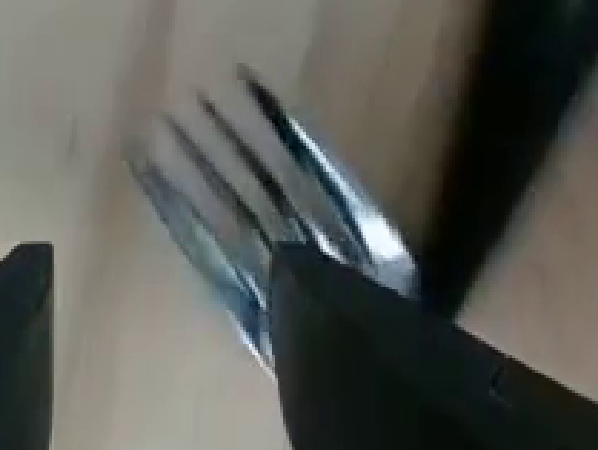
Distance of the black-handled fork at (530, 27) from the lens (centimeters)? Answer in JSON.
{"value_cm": 10.8}
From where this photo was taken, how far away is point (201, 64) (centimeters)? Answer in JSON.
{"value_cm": 11.4}
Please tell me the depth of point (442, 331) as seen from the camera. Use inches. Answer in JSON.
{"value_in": 3.5}
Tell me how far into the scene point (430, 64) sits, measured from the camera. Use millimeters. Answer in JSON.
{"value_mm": 112}
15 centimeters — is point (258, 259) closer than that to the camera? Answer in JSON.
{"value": true}
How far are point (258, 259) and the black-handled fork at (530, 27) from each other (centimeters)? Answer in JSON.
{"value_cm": 4.2}
